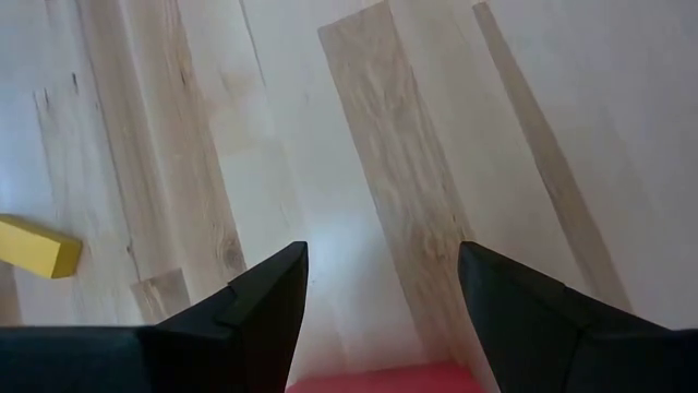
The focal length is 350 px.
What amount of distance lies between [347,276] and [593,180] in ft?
0.462

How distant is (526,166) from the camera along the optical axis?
0.189 m

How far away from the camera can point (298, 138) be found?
0.711ft

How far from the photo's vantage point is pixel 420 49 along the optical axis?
0.206 meters

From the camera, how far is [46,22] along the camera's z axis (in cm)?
26.5

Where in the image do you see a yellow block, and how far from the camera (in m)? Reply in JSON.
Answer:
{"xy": [32, 246], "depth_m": 0.232}

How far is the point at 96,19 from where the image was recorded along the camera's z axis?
25.6 cm

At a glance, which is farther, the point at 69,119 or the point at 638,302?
the point at 69,119

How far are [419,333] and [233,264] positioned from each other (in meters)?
0.117

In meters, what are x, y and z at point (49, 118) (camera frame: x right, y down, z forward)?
(-0.222, -0.060, 0.257)

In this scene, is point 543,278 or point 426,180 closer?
point 543,278

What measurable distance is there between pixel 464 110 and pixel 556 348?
0.157m

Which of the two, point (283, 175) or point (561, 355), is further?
point (283, 175)

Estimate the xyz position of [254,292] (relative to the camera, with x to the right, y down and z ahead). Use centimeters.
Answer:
(-2.0, 1.9, 7.3)

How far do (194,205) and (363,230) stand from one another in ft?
0.366

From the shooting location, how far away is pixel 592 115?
0.605 feet

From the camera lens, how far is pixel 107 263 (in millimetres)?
236

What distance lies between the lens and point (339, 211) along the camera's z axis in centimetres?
20.8
